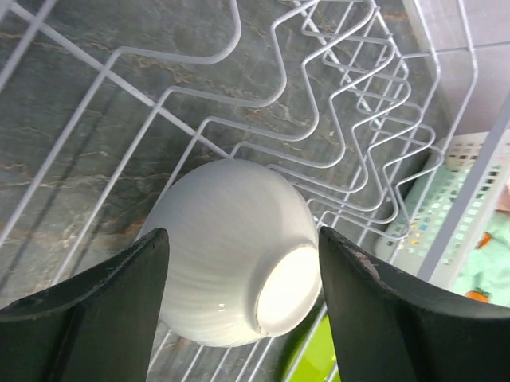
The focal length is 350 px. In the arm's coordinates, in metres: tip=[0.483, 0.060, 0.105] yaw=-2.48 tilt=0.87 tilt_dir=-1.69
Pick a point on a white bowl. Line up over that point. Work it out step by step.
White bowl: at (233, 214)
Where the gripper would land: (209, 218)
Gap right in the image: about 0.011 m
Gap up in the image: about 0.001 m
Image right, in the arm's axes = (cos(yaw), sin(yaw)) = (cos(-2.48), sin(-2.48)) = (-0.789, -0.614)
Image up, in the arm's axes = (-sin(yaw), cos(yaw)) = (0.614, -0.789)
Move = gap right * image right + gap up * image up = 0.011 * (-0.789, -0.614) + 0.001 * (0.614, -0.789) = (-0.008, -0.008) m
Target = tip + move = (0.483, 0.060) + (-0.008, -0.008) = (0.475, 0.052) m
Length of the move = sqrt((-0.008)^2 + (-0.008)^2) = 0.011 m
Lined up before moving (within 0.02 m)? 0.011 < 0.02, so yes
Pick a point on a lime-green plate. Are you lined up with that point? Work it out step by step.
Lime-green plate: at (317, 361)
Where the gripper would land: (209, 218)
Gap right in the image: about 0.190 m
Gap up in the image: about -0.258 m
Image right, in the arm's axes = (cos(yaw), sin(yaw)) = (cos(-2.48), sin(-2.48)) = (-0.789, -0.614)
Image up, in the arm's axes = (-sin(yaw), cos(yaw)) = (0.614, -0.789)
Move = gap right * image right + gap up * image up = 0.190 * (-0.789, -0.614) + (-0.258) * (0.614, -0.789) = (-0.308, 0.087) m
Target = tip + move = (0.483, 0.060) + (-0.308, 0.087) = (0.175, 0.147) m
Length of the move = sqrt((-0.308)^2 + 0.087^2) = 0.320 m
Lined up (within 0.02 m)? 0.320 >= 0.02, so no
